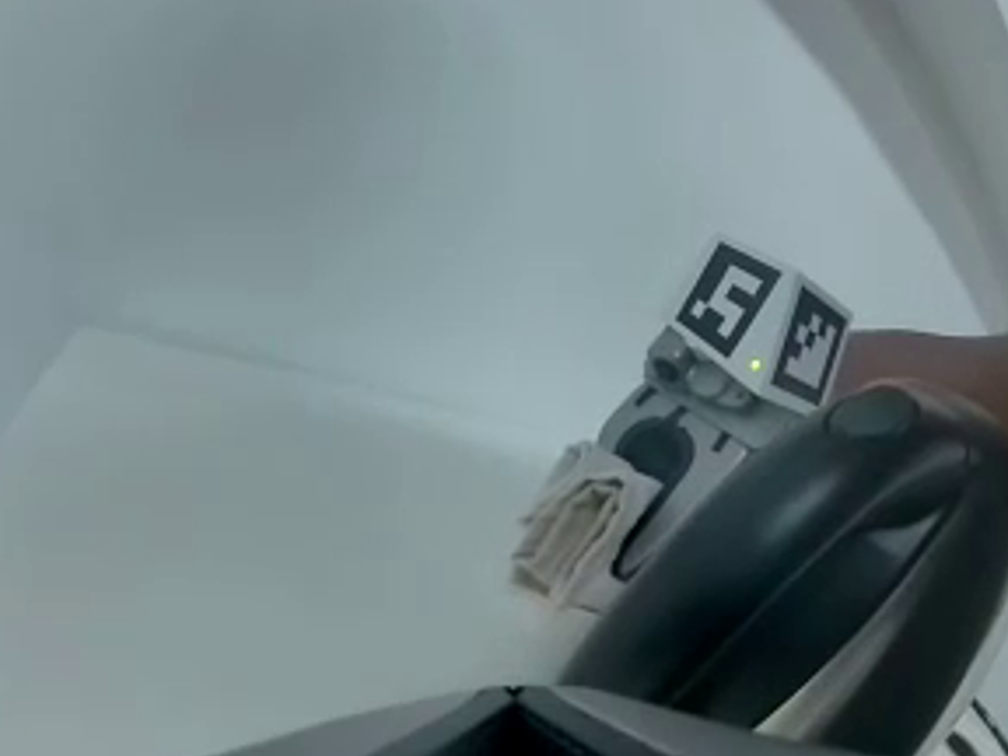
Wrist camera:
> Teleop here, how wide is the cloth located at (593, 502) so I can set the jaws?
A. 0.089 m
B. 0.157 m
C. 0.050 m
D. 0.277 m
C.
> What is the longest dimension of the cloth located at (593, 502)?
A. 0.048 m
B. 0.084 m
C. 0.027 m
B.
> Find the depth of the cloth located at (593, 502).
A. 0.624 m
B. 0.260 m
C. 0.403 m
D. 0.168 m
B.
